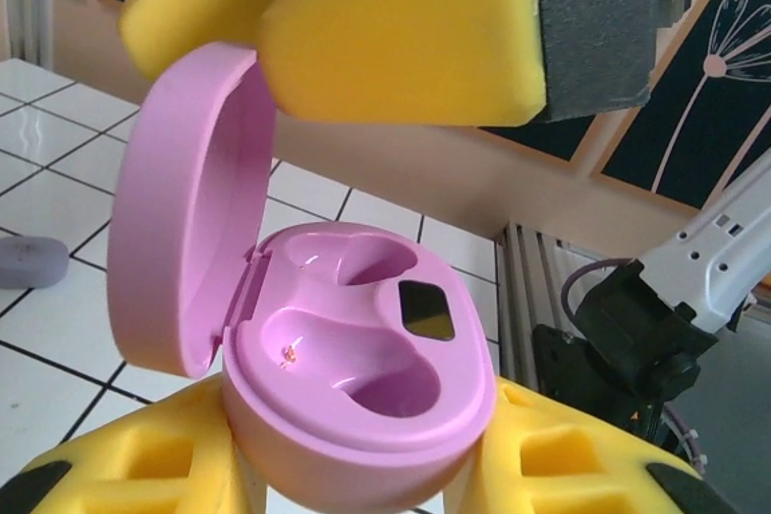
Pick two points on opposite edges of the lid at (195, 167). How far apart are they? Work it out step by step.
Physical size: about 4.8 cm
Endpoints: (156, 368), (221, 42)
Apparent size = sqrt((221 - 156)^2 + (368 - 42)^2) = 332 px
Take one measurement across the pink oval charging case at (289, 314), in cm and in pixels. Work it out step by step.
Physical size: about 5.7 cm
Endpoints: (131, 140), (444, 484)
Apparent size = sqrt((444 - 131)^2 + (484 - 140)^2) = 465 px
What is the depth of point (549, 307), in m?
0.605
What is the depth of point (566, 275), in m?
0.672
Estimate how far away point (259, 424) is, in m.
0.064
